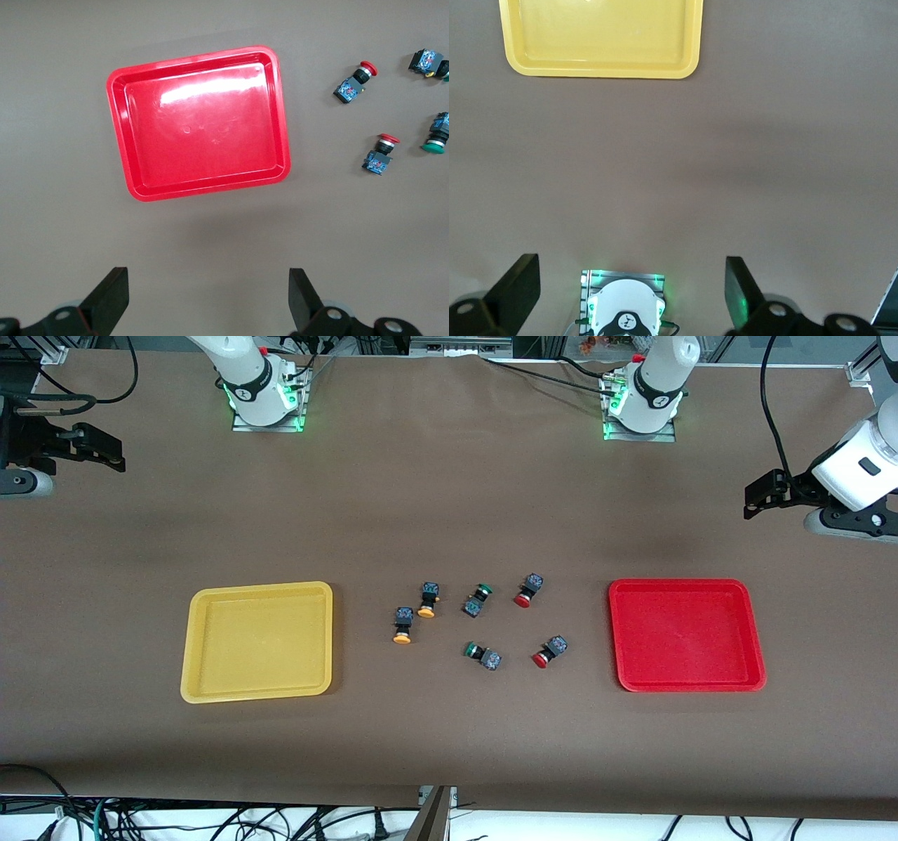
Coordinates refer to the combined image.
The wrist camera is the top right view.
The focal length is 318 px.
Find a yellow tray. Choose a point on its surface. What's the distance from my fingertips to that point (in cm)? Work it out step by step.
Where the fingertips would meet: pixel (635, 262), depth ≈ 16.4 cm
Yellow tray: pixel (600, 23), depth ≈ 55.3 cm
Ahead = object depth - fingertip depth = 55.3 - 16.4 = 38.9 cm
Right of the fingertips ≈ -8.7 cm
Down from the fingertips ≈ -27.6 cm
Straight-line distance = sqrt(ahead^2 + right^2 + down^2) = sqrt(38.9^2 + (-8.7)^2 + (-27.6)^2) = 48.5 cm
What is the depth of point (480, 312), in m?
0.104
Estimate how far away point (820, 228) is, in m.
0.723
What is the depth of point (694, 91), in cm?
60.2
